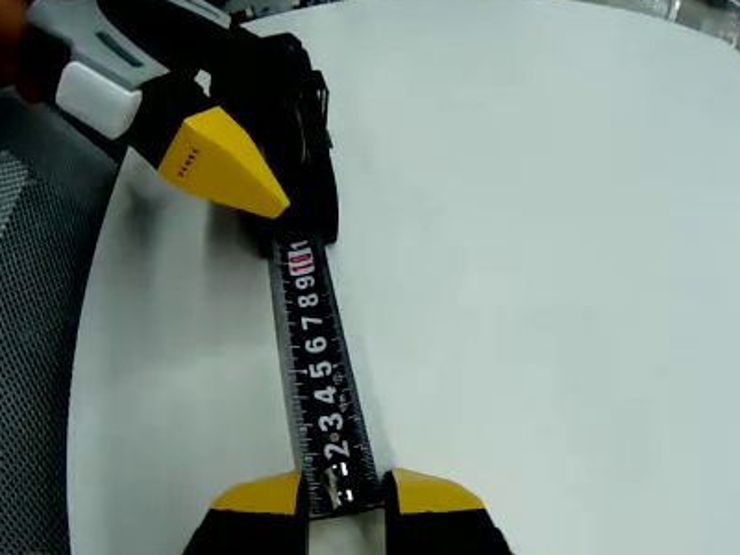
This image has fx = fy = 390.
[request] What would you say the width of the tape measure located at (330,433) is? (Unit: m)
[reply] 0.023
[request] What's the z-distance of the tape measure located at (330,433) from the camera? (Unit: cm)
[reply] 12.2
